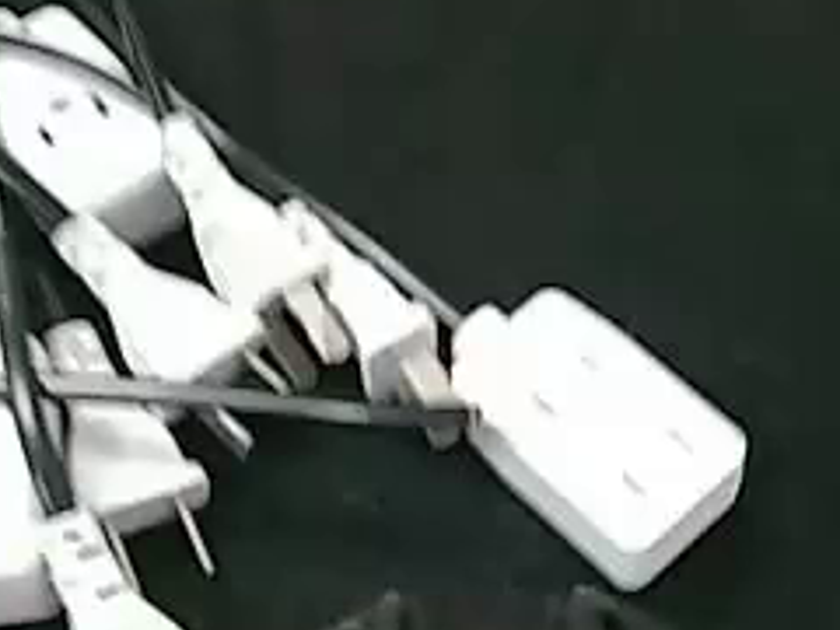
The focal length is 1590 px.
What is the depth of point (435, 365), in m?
0.24
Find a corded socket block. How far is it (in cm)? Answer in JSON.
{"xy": [603, 442], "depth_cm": 23.6}
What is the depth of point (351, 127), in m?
0.28
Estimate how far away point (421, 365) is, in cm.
24.3
